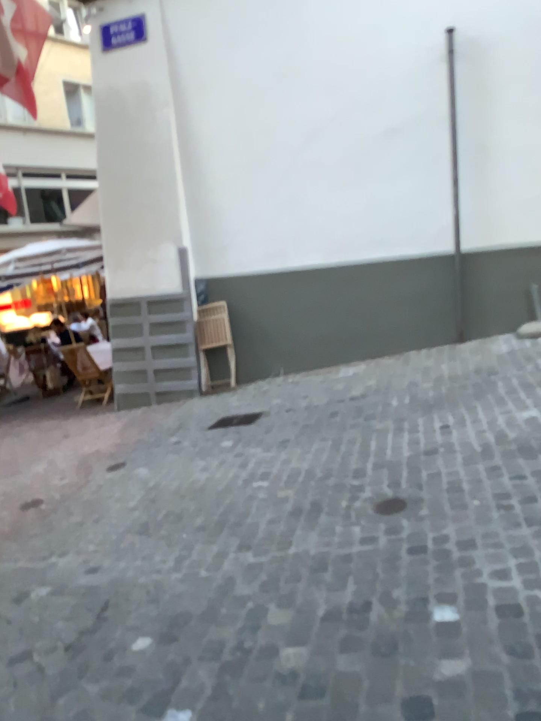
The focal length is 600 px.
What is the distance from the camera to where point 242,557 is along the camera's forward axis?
2.91m

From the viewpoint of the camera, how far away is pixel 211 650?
7.40ft

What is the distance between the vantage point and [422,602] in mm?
2236

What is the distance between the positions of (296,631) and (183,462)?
257 centimetres

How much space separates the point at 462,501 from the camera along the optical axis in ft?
9.53

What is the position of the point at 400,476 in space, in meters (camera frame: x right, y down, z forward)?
(0.75, 0.71, 3.40)

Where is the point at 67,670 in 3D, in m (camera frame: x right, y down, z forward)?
(-0.78, 1.24, 2.32)

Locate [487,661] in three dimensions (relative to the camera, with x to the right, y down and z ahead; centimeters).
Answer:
(68, 97, 187)

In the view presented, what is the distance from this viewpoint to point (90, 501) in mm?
4297

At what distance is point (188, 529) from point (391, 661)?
5.46 feet

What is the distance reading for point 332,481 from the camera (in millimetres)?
3580

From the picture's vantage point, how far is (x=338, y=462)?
389 cm

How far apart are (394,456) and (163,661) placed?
1.96 m

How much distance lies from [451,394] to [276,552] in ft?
7.46

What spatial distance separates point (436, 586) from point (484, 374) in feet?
9.20

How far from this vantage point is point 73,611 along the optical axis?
111 inches

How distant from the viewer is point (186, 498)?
12.7 feet
